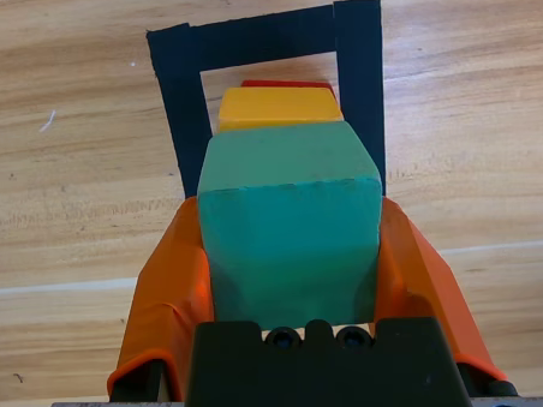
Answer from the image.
The tape square located at <179, 97> sits 219 millimetres from the camera.
The yellow cube located at <279, 107> sits 157 millimetres from the camera.
The green cube located at <290, 223> sits 110 millimetres from the camera.
The point at <405, 348> sits 75 millimetres from the camera.
The point at <79, 259> sits 263 millimetres from the camera.
The point at <501, 165> sits 231 millimetres from the camera.
